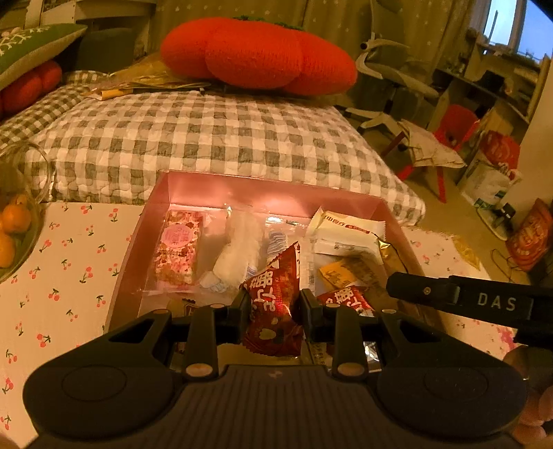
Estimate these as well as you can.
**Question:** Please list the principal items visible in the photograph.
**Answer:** Box, packets, cushions, fruit, chairs, gripper

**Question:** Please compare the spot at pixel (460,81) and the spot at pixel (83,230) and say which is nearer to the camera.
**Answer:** The spot at pixel (83,230) is nearer the lens.

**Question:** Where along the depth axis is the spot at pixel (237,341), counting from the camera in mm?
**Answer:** I'd estimate 101 millimetres.

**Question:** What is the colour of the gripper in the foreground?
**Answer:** Black

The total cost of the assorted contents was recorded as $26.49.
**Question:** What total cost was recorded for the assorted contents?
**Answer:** The recorded total cost was $26.49.

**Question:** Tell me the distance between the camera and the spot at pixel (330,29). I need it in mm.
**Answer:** 1333 millimetres.

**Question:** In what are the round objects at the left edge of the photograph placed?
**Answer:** In a transparent bowl

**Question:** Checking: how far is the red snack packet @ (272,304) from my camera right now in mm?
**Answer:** It's roughly 136 millimetres from the lens.

